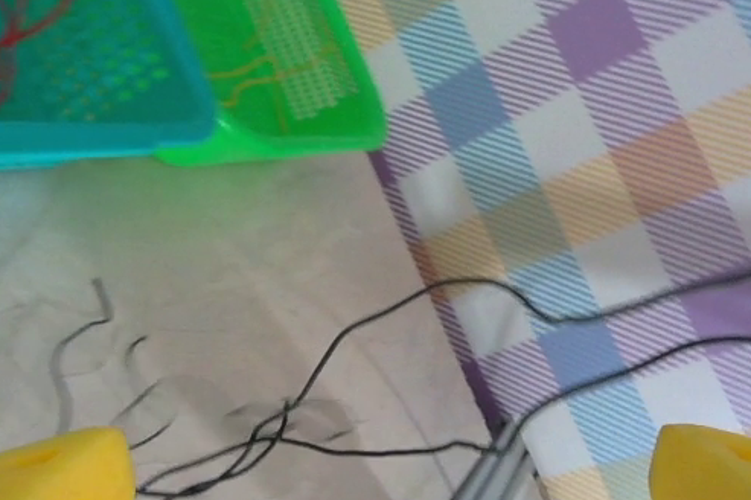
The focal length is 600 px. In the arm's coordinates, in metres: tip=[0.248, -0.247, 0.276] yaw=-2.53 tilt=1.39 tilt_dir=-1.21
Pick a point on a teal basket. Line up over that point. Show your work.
Teal basket: at (111, 84)
Where the gripper would land: below the picture
Offset right in the picture ≈ -0.022 m
Offset up in the picture ≈ 0.275 m
Picture right, in the arm's axes = (cos(yaw), sin(yaw)) = (cos(-2.53), sin(-2.53)) = (-0.819, -0.574)
Picture up, in the arm's axes = (-sin(yaw), cos(yaw)) = (0.574, -0.819)
Move = offset right × picture right + offset up × picture up = -0.022 × (-0.819, -0.574) + 0.275 × (0.574, -0.819) = (0.176, -0.213) m
New position = tip + move = (0.248, -0.247) + (0.176, -0.213) = (0.424, -0.460) m
Length of the move = √(0.176² + (-0.213)²) = 0.276 m
Lined up already (within 0.02 m)? 0.276 ≥ 0.02, so no
